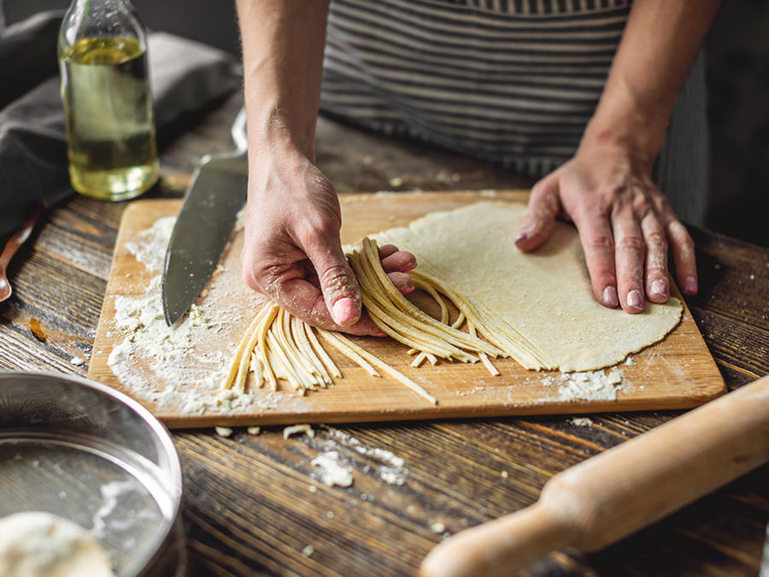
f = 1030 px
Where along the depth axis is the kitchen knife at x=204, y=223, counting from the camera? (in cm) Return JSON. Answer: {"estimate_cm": 78}
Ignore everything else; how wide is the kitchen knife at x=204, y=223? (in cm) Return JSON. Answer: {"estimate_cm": 4}
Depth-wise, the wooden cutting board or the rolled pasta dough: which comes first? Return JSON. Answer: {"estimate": "wooden cutting board"}
